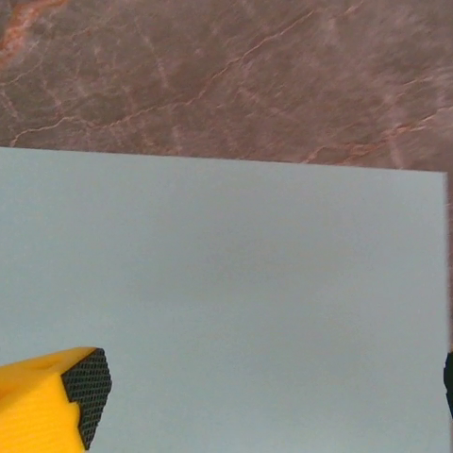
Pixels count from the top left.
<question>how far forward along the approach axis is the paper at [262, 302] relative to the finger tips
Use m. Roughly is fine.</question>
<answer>About 0.05m</answer>
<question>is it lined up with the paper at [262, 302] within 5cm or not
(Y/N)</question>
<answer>Y</answer>
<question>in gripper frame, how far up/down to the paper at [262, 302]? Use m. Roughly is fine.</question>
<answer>0.02m down</answer>
